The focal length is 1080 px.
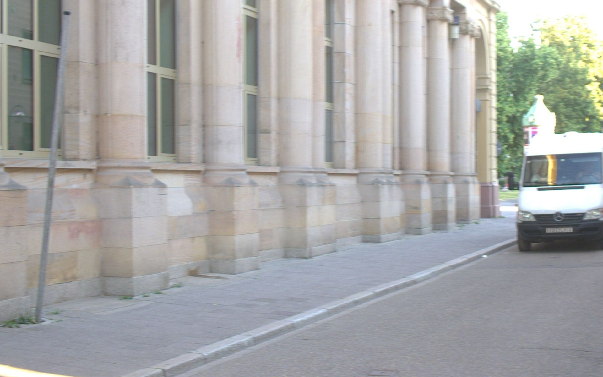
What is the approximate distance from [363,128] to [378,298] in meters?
9.05

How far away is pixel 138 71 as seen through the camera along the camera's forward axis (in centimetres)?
1300

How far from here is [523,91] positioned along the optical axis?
2880 inches

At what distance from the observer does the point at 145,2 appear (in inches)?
513

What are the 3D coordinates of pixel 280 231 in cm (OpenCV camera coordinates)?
(-31, 76, 1787)

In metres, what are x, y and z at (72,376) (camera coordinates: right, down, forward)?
(-1.78, 1.50, 8.44)

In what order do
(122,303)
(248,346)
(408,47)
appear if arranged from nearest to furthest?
(248,346), (122,303), (408,47)

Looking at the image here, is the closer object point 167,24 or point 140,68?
point 140,68

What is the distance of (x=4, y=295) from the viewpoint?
10244mm

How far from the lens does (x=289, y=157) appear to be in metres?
18.6

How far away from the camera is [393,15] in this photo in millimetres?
23409

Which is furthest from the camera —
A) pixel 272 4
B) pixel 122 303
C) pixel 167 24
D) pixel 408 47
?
pixel 408 47

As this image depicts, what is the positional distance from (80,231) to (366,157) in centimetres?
1135

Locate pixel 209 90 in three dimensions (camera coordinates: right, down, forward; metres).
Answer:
(-1.32, -1.39, 15.84)

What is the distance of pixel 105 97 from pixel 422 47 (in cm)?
1417

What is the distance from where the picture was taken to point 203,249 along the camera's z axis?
15183 millimetres

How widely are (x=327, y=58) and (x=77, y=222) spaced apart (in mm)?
8103

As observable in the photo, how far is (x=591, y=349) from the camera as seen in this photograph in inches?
374

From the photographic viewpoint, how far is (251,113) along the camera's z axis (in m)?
17.8

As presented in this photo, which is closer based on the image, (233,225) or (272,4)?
(233,225)

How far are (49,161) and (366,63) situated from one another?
11436 millimetres

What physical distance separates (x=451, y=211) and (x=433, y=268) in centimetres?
1068

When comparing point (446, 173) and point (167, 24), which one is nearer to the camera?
point (167, 24)
